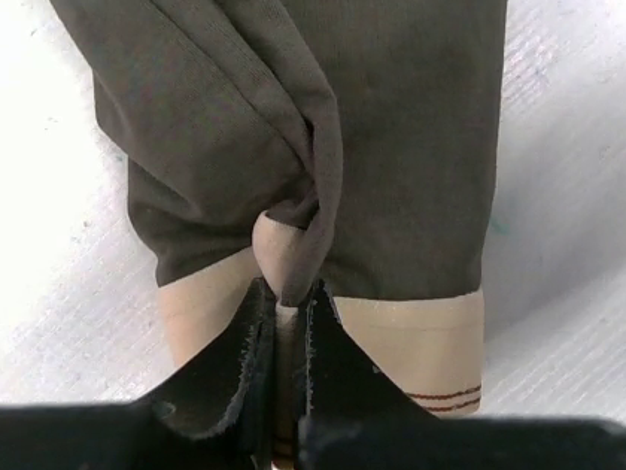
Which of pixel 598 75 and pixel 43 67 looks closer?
pixel 43 67

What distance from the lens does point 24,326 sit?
6.04 inches

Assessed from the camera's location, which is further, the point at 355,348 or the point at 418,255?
the point at 418,255

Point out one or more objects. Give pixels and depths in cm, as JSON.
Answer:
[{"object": "pale beige waistband", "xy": [416, 330], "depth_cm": 16.1}, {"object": "underwear", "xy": [334, 54], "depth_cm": 14.5}]

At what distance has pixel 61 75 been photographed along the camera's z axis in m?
0.141

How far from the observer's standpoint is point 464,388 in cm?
17.0

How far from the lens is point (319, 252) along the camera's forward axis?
0.140 meters

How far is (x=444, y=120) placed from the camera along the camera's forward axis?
153 mm

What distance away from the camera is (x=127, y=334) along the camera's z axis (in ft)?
0.522

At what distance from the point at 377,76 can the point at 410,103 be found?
0.011m

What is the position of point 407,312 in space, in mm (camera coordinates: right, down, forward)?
(26, 21, 159)

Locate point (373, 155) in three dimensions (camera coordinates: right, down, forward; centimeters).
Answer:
(1.6, -2.1, 15.2)

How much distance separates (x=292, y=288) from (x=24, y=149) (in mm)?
75

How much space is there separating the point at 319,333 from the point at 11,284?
90 millimetres

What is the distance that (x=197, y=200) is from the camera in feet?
0.460

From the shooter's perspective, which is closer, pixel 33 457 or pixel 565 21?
pixel 33 457

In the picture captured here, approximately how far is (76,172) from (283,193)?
0.052 metres

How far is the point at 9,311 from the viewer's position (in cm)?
15.2
